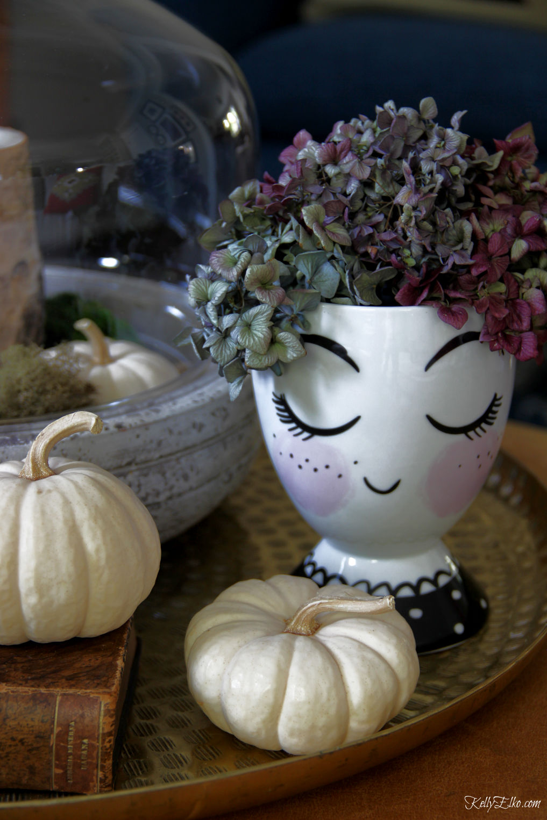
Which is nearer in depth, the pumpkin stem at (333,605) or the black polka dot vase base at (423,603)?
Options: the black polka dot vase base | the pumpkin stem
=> the pumpkin stem
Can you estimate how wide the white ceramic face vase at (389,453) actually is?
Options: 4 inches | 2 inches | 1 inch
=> 4 inches
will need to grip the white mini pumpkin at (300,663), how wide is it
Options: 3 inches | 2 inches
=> 3 inches
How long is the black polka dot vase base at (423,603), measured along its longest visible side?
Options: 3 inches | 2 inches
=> 3 inches
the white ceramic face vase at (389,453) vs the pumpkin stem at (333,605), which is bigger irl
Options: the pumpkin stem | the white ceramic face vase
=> the white ceramic face vase
